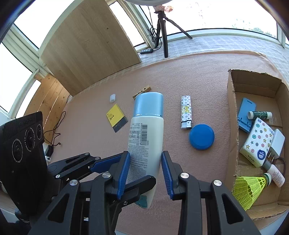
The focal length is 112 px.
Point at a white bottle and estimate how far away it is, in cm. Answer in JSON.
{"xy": [144, 144], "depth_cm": 11.4}
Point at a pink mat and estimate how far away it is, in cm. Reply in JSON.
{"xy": [180, 76], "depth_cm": 28.7}
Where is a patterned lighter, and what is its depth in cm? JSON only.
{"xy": [186, 114], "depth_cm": 22.1}
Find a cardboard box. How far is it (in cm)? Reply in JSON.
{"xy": [233, 126], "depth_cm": 14.5}
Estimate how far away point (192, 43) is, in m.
0.341
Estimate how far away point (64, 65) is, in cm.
44.1
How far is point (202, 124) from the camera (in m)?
0.194
